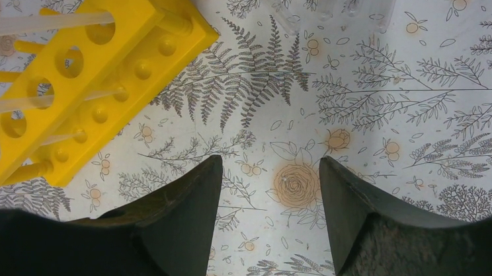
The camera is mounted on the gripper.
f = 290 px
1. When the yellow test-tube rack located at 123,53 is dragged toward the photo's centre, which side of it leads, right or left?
right
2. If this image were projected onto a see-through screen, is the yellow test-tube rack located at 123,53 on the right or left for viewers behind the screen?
right
